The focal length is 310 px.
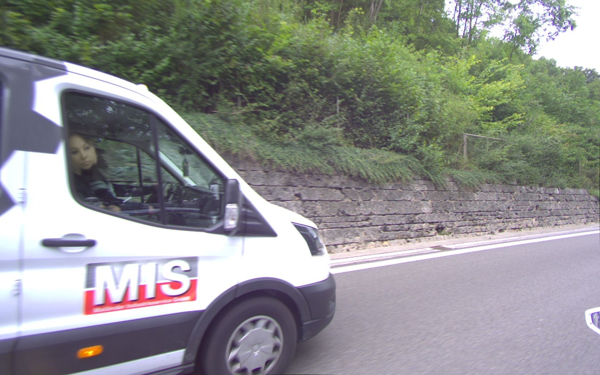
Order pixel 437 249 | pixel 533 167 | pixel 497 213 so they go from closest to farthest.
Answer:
pixel 437 249 < pixel 497 213 < pixel 533 167

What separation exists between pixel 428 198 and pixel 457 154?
276 cm

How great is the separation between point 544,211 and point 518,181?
2014 mm

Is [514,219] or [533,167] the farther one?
[533,167]

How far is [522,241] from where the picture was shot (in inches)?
354

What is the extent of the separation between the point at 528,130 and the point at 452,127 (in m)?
7.05

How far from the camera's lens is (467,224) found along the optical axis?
397 inches

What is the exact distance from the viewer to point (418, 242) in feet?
27.6

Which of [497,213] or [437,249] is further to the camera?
[497,213]

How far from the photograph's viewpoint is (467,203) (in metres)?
10.4

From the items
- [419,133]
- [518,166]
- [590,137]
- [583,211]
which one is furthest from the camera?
[590,137]

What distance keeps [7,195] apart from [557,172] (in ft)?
65.6

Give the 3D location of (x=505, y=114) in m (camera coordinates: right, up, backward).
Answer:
(8.51, 3.01, -12.87)

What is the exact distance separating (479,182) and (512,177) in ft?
8.28

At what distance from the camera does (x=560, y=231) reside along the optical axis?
1141 centimetres

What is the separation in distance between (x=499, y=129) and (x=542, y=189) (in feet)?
12.2

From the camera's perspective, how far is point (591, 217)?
52.2 ft

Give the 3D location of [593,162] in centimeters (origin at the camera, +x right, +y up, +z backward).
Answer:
(1754, 157, -1852)

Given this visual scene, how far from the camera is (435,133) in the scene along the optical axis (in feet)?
34.2

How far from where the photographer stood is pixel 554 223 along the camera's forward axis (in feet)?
43.9

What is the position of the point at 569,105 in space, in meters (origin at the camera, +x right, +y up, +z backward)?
(15.27, 4.65, -17.60)

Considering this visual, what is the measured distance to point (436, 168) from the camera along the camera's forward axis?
9.77 metres

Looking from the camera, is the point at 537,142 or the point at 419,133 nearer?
the point at 419,133
